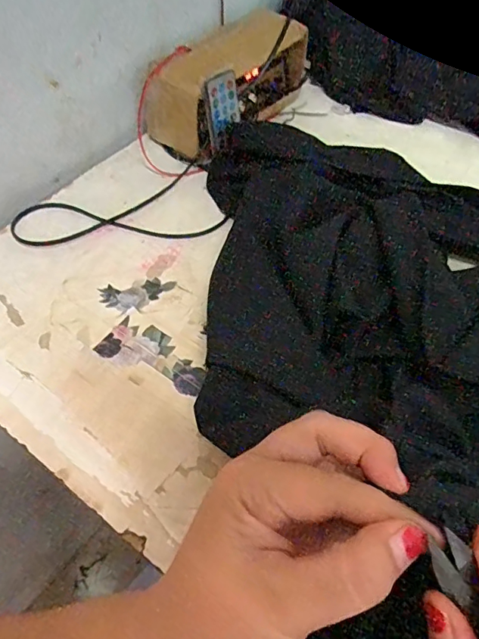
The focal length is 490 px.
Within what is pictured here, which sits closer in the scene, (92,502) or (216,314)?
(92,502)

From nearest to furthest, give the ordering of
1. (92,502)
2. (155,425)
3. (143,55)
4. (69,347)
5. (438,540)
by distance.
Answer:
(438,540) < (92,502) < (155,425) < (69,347) < (143,55)

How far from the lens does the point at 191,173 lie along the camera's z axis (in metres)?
0.491

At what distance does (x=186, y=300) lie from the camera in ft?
1.349

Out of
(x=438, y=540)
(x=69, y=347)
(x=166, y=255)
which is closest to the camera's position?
(x=438, y=540)

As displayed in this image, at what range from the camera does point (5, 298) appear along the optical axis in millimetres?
406

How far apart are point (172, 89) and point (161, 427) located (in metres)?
0.310

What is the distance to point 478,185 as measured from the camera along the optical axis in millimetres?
476

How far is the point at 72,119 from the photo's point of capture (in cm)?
46.5

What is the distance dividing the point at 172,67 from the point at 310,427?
0.393 metres

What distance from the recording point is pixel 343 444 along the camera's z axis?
0.197 metres

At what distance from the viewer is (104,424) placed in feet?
1.143

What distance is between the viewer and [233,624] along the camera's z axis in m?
0.172

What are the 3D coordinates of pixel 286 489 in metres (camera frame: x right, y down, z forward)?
(0.018, 0.064, 0.185)

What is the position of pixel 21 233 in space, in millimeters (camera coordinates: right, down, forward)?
(-197, -78, 442)

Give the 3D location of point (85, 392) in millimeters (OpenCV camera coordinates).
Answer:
(-115, 54, 362)

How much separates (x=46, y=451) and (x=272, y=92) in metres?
0.430

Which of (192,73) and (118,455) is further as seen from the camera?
(192,73)

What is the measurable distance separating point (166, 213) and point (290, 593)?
0.367 m

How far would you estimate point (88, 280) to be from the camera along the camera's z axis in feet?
1.372

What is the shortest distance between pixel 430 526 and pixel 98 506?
0.714 feet

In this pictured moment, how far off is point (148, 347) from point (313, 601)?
251mm

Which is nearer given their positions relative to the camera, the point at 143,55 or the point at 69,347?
the point at 69,347
